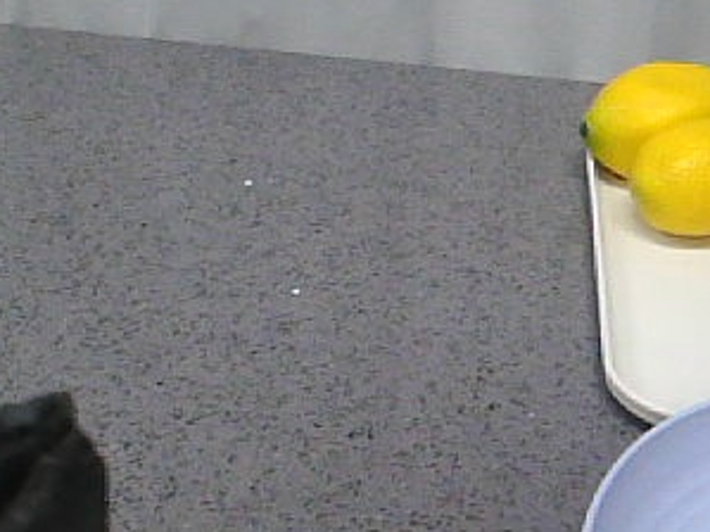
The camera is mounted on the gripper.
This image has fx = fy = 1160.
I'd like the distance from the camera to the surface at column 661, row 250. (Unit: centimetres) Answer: Somewhere near 56.0 cm.
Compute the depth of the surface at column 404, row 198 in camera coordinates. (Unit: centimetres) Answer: About 59.7 cm from the camera.
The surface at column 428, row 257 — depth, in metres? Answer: It's about 0.548 m away.
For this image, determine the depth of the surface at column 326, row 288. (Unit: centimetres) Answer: Its depth is about 52.4 cm.
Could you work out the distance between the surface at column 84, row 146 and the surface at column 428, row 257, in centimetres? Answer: About 20.6 cm.
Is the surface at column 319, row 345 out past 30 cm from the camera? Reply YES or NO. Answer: YES
